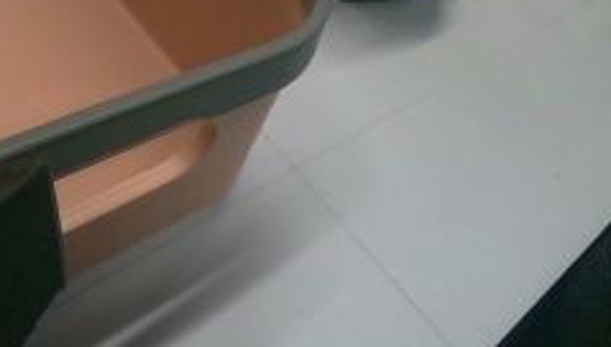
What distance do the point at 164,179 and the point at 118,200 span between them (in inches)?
0.58

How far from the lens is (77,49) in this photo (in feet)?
0.784

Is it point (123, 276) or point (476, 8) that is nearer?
point (123, 276)

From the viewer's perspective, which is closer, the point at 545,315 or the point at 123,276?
the point at 123,276

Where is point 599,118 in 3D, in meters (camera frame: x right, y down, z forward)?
(0.170, -0.031, 0.325)

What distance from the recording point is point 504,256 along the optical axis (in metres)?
0.244

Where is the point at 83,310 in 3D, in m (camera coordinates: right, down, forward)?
(-0.073, 0.045, 0.178)

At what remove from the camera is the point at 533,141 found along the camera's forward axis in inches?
11.59

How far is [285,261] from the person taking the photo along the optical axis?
21.0 centimetres

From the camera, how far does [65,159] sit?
4.57 inches

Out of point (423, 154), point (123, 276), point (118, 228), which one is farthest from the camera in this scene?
point (423, 154)

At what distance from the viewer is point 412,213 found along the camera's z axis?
24.2 centimetres

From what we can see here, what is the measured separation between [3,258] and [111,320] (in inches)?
4.53

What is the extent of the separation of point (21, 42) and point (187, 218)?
0.103 metres

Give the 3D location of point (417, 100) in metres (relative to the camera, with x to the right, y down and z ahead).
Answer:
(0.057, -0.036, 0.285)

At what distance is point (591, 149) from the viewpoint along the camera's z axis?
12.07 inches

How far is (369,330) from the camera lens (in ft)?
0.666

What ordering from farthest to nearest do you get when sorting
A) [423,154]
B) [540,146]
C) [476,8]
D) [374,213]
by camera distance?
[476,8]
[540,146]
[423,154]
[374,213]

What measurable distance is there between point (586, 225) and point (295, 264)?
0.154 metres

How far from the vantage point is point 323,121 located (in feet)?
0.846

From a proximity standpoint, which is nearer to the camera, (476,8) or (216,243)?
(216,243)

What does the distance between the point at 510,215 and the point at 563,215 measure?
0.107ft

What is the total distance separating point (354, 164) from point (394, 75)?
0.222ft
